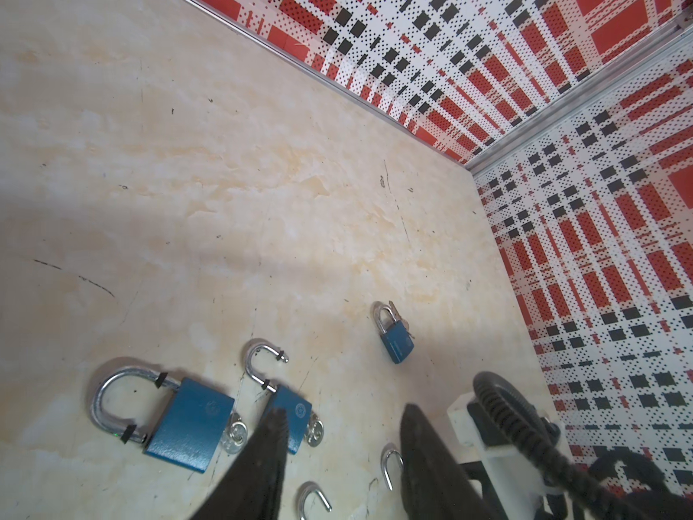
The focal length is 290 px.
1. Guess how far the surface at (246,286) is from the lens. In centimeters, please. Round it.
26
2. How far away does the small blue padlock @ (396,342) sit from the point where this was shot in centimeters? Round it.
34
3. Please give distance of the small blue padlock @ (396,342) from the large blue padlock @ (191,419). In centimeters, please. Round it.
22
